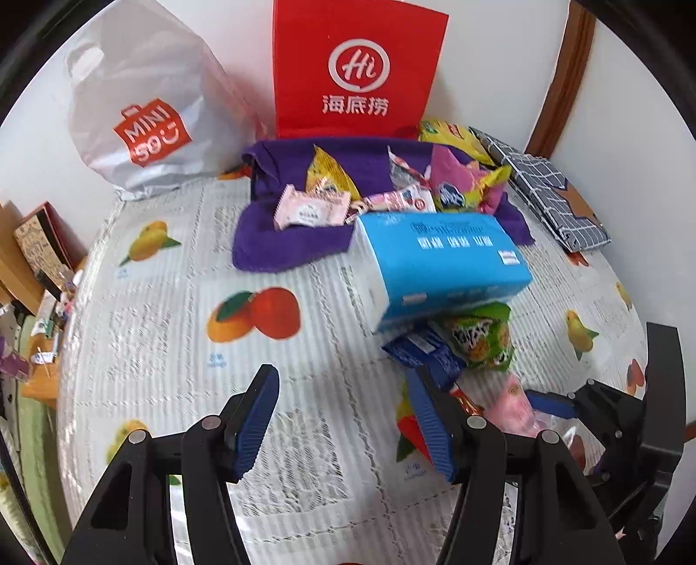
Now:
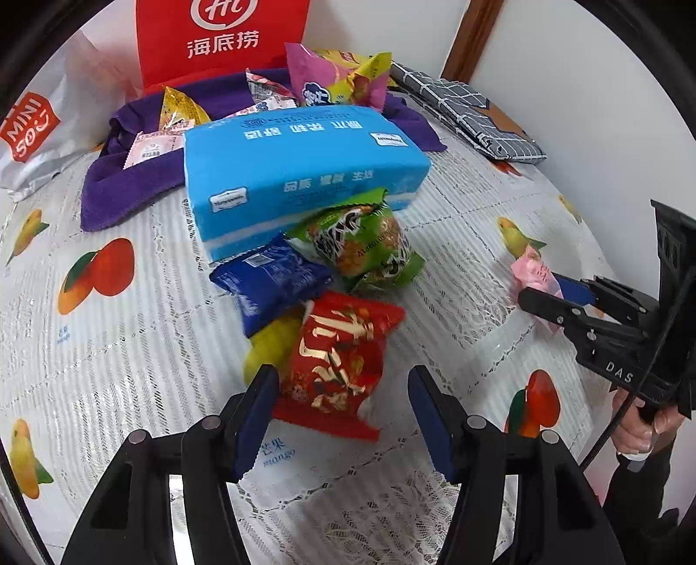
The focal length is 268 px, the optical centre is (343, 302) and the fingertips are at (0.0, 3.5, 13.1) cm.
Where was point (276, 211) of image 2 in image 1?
[435, 307]
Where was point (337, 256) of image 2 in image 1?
[470, 347]
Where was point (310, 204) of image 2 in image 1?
[457, 304]
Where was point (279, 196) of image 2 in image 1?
[442, 300]
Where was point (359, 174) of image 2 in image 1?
[490, 288]
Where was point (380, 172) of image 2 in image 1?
[502, 286]
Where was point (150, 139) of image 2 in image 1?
[307, 199]
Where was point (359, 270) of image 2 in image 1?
[482, 358]
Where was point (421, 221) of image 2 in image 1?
[514, 314]
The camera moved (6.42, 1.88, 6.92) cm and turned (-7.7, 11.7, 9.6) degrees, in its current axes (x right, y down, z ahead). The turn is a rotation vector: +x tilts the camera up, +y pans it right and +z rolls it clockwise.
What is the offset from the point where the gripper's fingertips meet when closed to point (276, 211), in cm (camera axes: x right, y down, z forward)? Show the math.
In image 1: (435, 307)
Lens distortion: too large to triangulate
Depth by eye ≈ 14.0 cm
Right of the camera ≈ -3.7 cm
Down from the camera ≈ -5.1 cm
Offset = (right, down, depth) - fingertips = (-3.7, -5.1, 14.0) - (0.0, 3.5, 13.1) = (-3.7, -8.6, 0.9) cm
Between the fingers? no
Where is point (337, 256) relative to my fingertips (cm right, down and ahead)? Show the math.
In image 1: (470, 347)
Lens distortion: too large to triangulate
Depth by eye ≈ 14.1 cm
Right of the camera = (x - centre x) · depth / focal length = (337 - 343) · 14.1 / 268 = -0.3 cm
Down from the camera = (y - centre y) · depth / focal length = (256 - 302) · 14.1 / 268 = -2.4 cm
Offset = (right, down, depth) - fingertips = (-0.3, -2.4, 14.1) - (0.0, 3.5, 13.1) = (-0.3, -5.9, 1.0) cm
Between the fingers? no
